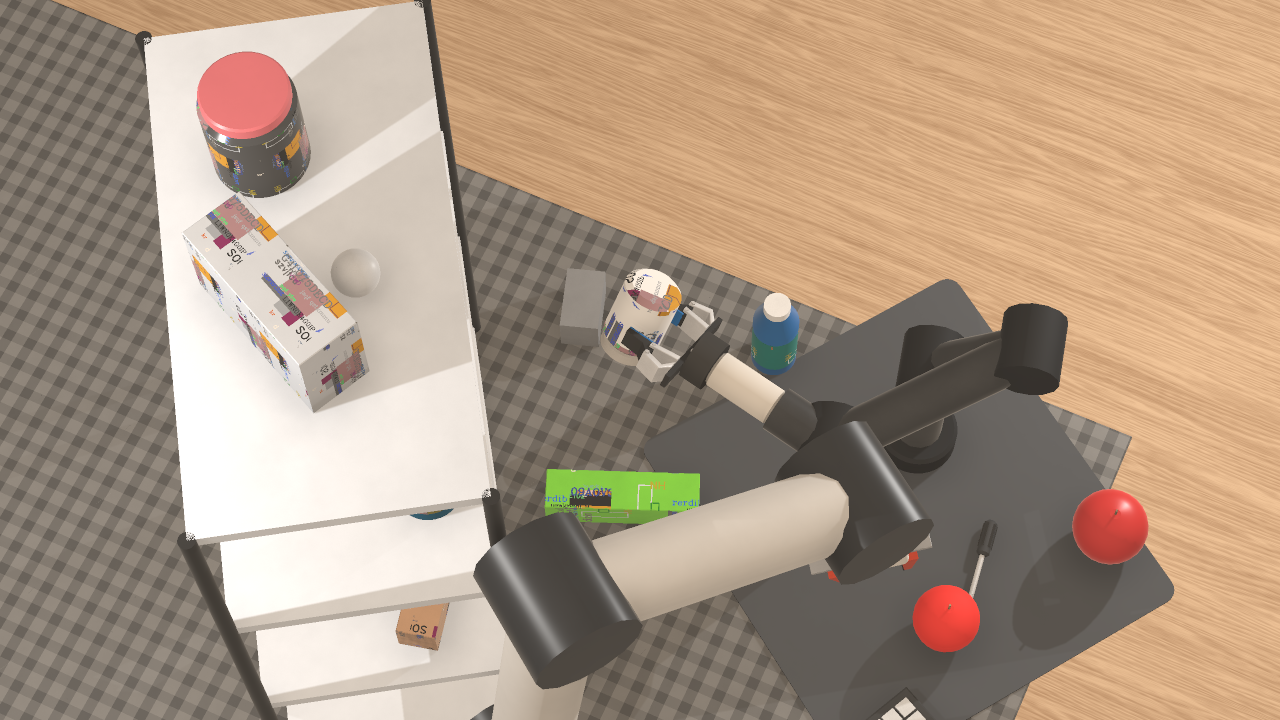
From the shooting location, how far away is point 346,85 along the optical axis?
239.8 cm

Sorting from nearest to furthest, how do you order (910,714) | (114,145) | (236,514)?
(236,514) < (910,714) < (114,145)

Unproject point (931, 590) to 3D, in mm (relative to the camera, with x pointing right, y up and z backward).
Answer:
(315, -249, -2863)

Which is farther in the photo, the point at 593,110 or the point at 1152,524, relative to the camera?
the point at 593,110

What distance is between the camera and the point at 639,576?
89.87 inches

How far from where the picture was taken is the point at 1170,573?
3.71m

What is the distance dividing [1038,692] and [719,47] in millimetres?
1120

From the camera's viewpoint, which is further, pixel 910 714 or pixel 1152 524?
pixel 1152 524

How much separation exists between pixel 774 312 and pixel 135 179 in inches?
31.51

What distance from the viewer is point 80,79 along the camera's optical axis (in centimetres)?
321.1

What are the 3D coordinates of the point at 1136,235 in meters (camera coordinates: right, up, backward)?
(0.737, 0.185, -3.933)

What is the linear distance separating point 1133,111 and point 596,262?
125.1cm

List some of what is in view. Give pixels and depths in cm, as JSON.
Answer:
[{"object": "jar", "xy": [253, 124], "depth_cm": 224.6}, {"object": "block", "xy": [583, 307], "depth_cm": 301.9}]

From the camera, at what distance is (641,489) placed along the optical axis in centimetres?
292.8

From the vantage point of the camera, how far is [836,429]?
8.013ft

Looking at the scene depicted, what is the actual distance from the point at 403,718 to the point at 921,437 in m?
0.65

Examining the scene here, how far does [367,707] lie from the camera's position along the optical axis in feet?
9.38

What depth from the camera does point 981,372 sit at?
2.73 meters
